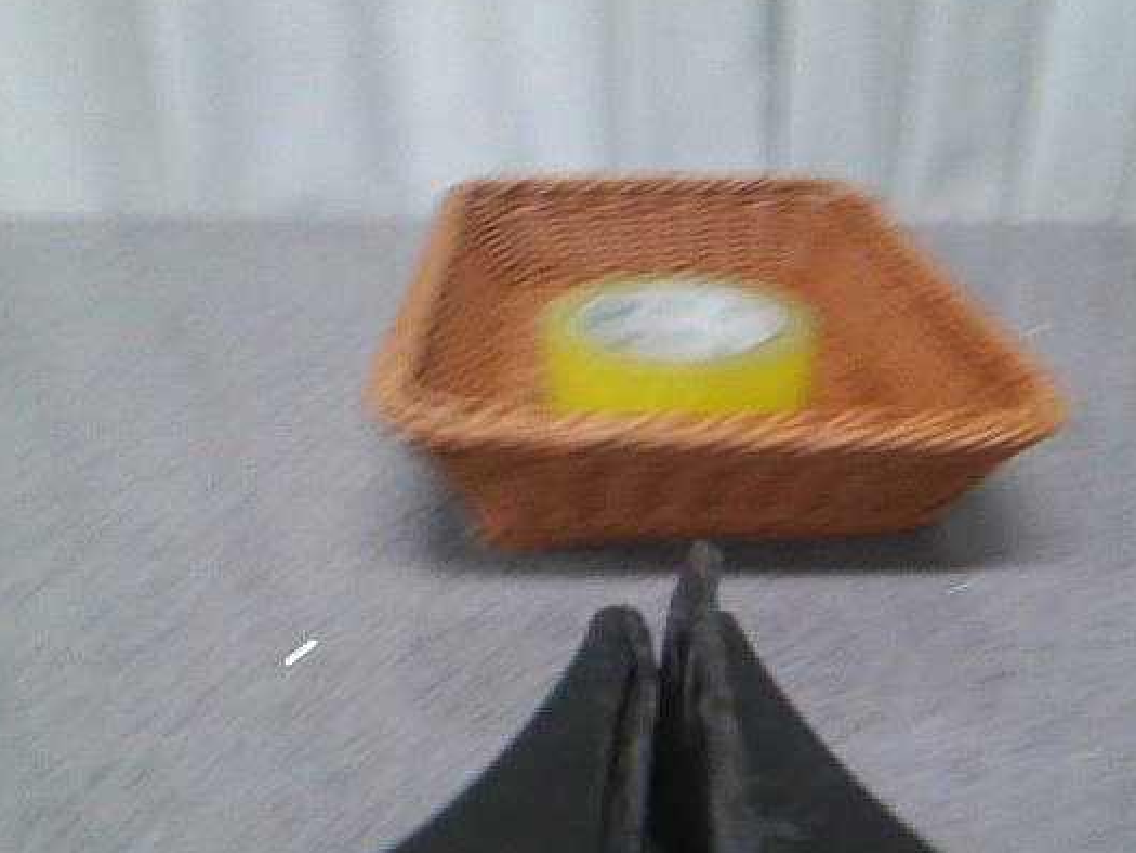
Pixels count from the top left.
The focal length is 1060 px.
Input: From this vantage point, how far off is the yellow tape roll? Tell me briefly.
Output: Roughly 18.1 in from the viewpoint.
